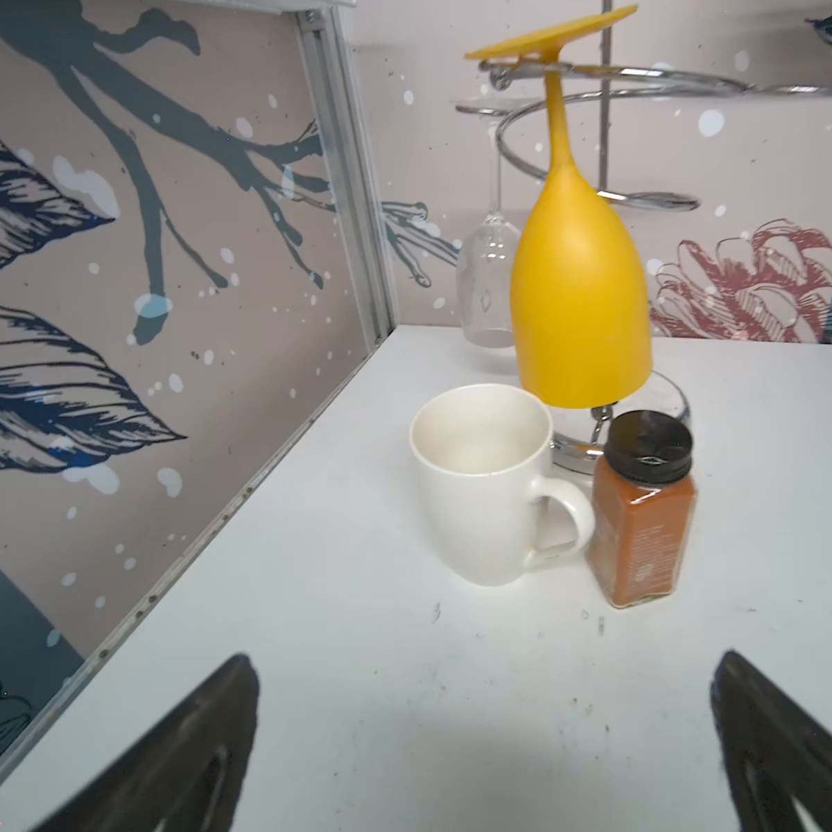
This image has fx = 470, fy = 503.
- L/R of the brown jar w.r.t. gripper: right
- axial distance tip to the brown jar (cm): 13
